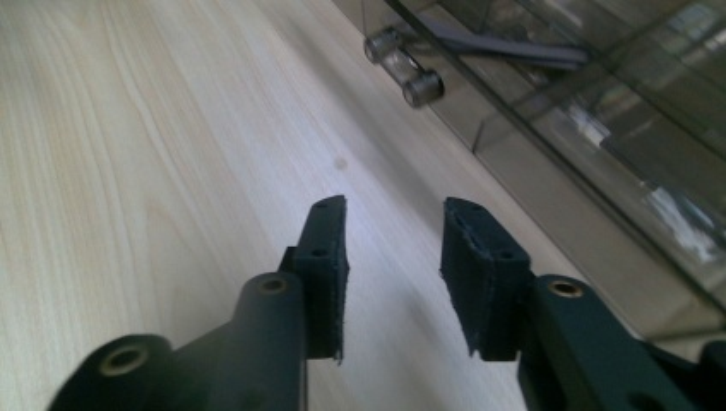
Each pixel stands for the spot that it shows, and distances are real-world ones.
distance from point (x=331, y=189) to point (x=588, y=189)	10.8 cm.
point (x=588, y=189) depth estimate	15.6 cm.
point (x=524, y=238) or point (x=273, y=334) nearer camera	Point (x=273, y=334).
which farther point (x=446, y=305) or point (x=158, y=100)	Point (x=158, y=100).
